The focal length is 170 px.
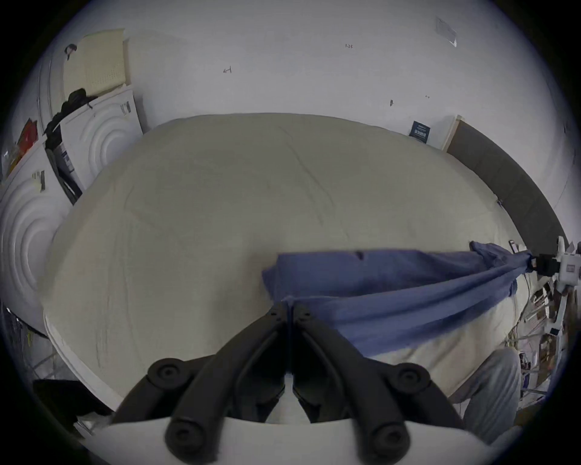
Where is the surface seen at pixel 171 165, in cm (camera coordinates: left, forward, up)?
(32.1, 36.6, 18.3)

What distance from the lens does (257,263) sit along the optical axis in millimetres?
217

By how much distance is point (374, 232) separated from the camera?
26.3cm

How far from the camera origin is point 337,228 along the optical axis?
26.3 cm

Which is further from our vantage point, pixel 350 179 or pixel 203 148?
pixel 203 148

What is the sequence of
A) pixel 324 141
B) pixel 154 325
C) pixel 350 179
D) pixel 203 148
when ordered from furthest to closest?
pixel 324 141 → pixel 203 148 → pixel 350 179 → pixel 154 325

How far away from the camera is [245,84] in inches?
27.37

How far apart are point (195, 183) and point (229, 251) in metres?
0.20

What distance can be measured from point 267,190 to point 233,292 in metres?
0.19

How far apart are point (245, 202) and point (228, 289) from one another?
0.15 meters

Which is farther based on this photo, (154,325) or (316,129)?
(316,129)

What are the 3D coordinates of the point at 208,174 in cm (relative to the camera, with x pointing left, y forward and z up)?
(18.0, 33.6, 13.0)

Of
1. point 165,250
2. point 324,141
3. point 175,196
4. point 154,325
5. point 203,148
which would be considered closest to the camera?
point 154,325

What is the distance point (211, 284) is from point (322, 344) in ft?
0.56

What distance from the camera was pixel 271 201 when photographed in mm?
289

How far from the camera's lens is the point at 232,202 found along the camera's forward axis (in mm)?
282

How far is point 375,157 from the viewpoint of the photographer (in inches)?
18.32

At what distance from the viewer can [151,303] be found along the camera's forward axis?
16.5 cm

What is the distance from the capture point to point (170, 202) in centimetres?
27.6

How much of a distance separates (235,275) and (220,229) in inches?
3.19

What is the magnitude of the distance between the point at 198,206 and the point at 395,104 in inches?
48.02

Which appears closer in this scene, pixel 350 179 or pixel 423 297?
pixel 423 297

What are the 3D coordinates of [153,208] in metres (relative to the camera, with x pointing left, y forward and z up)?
(0.268, 0.265, 0.049)
